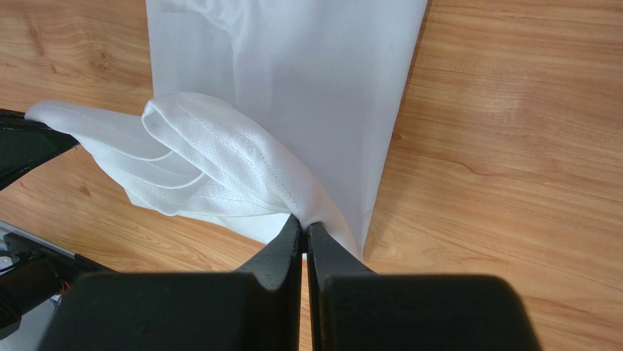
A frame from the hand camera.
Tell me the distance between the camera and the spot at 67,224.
About 0.425m.

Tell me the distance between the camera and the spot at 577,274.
About 0.208m.

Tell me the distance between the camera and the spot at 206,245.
About 0.335m.

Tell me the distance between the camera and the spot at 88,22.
About 0.284m.

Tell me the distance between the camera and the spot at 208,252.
About 0.337m.

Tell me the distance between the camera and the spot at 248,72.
About 0.243m.

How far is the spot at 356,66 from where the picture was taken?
About 0.212m.

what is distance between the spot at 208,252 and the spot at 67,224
About 0.239m.

